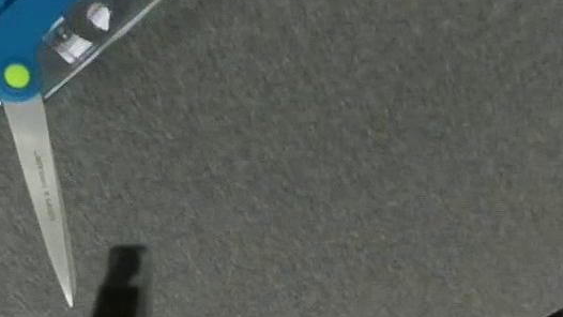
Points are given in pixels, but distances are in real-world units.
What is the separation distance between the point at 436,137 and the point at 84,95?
0.686 ft

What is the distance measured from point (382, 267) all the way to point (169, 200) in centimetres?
15.4

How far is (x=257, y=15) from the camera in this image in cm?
41.1

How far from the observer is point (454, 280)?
54.0 centimetres

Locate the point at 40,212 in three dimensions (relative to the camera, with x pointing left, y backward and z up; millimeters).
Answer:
(98, -310, -22)

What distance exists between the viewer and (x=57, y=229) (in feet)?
1.024

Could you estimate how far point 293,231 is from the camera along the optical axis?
1.592 feet

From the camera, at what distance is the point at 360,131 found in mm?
463

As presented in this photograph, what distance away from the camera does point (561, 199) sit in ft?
1.740

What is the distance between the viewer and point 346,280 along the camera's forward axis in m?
0.515

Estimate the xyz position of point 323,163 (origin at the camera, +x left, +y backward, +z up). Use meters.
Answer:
(-0.024, -0.466, -0.003)

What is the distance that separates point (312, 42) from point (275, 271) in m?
0.152

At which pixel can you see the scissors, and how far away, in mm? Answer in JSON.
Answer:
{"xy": [17, 36], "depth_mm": 307}

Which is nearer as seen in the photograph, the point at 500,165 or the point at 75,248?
the point at 75,248

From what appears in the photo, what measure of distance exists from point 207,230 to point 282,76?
10.5 centimetres

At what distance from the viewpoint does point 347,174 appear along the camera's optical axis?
474mm

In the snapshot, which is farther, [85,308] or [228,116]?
[85,308]

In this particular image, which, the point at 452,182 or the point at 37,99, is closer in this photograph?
the point at 37,99
